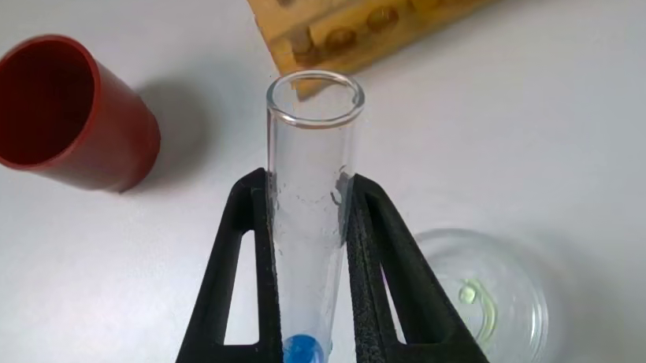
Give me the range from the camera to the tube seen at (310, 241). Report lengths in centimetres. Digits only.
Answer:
12.1
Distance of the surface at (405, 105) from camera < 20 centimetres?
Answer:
No.
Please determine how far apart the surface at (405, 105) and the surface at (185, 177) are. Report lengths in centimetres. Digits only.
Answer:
15.7
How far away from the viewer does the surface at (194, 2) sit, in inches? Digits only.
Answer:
15.1
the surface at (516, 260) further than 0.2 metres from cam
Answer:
Yes.
